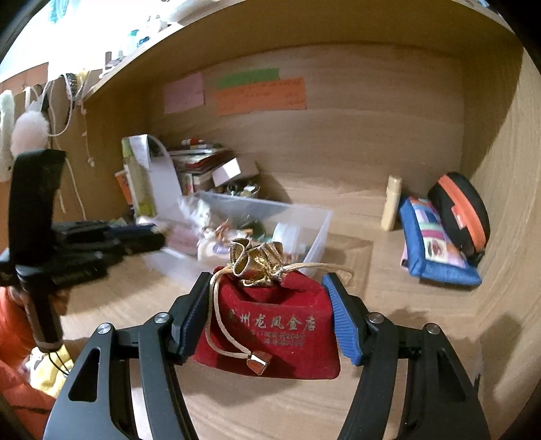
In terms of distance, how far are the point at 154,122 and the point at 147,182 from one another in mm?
211

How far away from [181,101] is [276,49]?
0.907 feet

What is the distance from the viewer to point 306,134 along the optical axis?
1.223 feet

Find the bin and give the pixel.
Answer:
(319, 220)

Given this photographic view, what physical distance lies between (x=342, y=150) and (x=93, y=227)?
402 millimetres

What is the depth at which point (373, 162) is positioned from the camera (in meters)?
0.34

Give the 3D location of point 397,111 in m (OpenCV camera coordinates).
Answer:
(0.227, -0.199, 0.274)

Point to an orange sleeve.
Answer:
(13, 325)

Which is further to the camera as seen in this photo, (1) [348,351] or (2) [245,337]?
(2) [245,337]

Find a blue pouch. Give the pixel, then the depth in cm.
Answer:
[436, 243], 20.7 cm

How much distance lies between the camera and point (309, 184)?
1.387 feet

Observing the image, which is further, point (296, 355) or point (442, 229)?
point (442, 229)

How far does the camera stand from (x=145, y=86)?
0.41 meters

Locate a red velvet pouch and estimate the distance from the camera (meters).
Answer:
(270,325), 0.088 meters

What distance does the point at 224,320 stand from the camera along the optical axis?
9.2 centimetres

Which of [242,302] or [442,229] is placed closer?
[242,302]

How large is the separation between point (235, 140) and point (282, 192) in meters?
0.16

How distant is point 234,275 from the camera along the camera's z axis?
0.10 meters

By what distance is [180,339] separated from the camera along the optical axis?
65 millimetres

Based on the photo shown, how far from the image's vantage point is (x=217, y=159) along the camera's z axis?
0.43 meters

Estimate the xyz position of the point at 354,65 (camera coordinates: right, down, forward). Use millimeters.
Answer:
(151, -279, 262)

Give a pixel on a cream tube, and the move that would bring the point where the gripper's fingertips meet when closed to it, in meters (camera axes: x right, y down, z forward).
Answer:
[391,203], offset (0.212, -0.074, 0.185)
